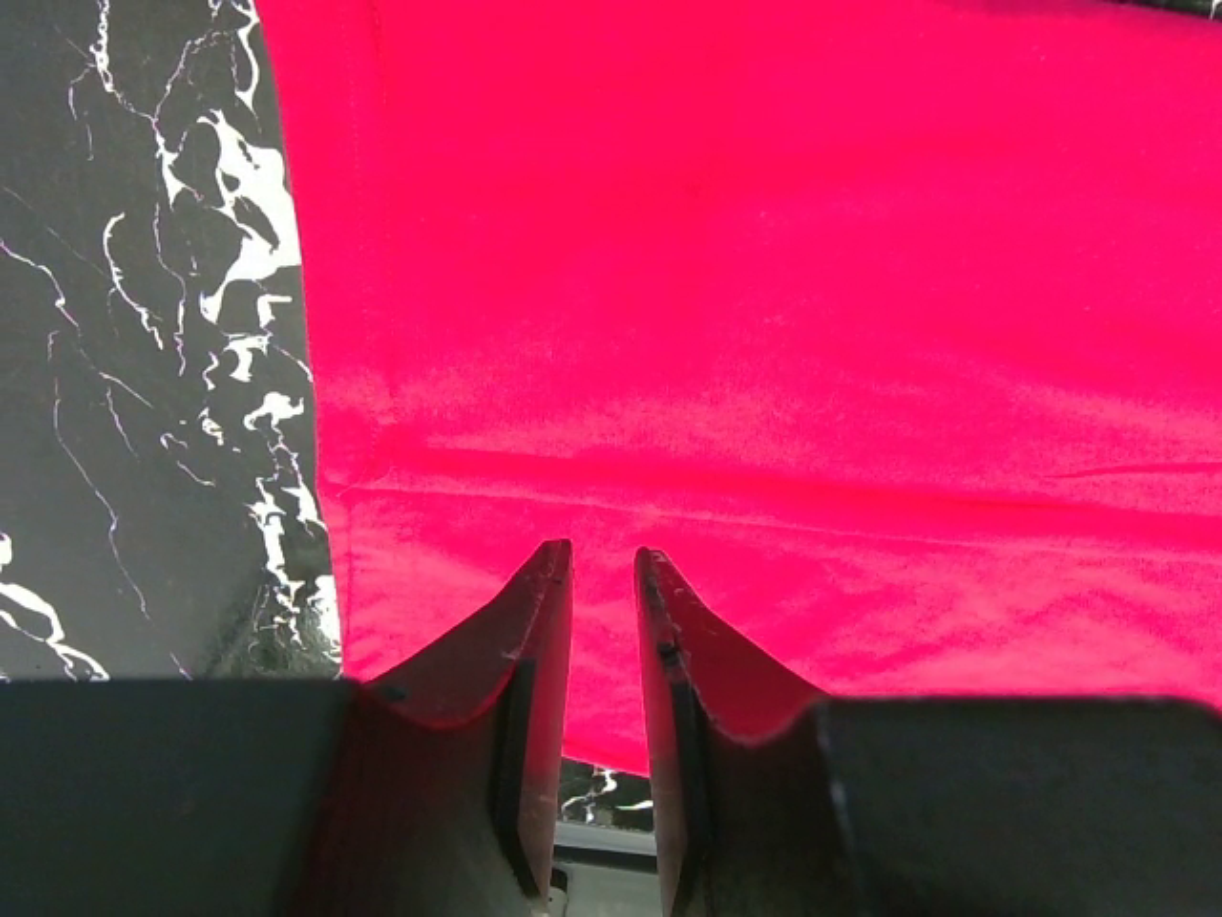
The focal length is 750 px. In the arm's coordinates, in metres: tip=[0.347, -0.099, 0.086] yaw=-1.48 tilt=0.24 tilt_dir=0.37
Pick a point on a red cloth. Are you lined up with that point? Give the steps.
Red cloth: at (764, 287)
Going straight down, the gripper lands at: (624, 382)
Error right in the picture ≈ 0.035 m
Error up in the picture ≈ 0.030 m
Picture right, in the arm's axes = (cos(yaw), sin(yaw)) = (cos(-1.48), sin(-1.48)) = (0.091, -0.996)
Picture up, in the arm's axes = (-sin(yaw), cos(yaw)) = (0.996, 0.091)
Move = error right × picture right + error up × picture up = 0.035 × (0.091, -0.996) + 0.030 × (0.996, 0.091) = (0.033, -0.032) m
Goal = tip + move = (0.347, -0.099) + (0.033, -0.032) = (0.380, -0.131) m
Distance to move = √(0.033² + (-0.032)²) = 0.046 m
Lined up (within 0.02 m)? 0.046 ≥ 0.02, so no
